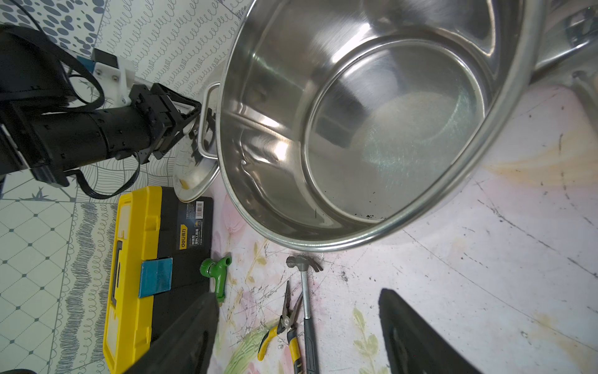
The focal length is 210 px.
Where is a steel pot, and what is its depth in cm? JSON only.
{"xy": [368, 98], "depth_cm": 31.0}
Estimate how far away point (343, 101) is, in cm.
33.6
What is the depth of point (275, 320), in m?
0.385
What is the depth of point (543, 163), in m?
0.193
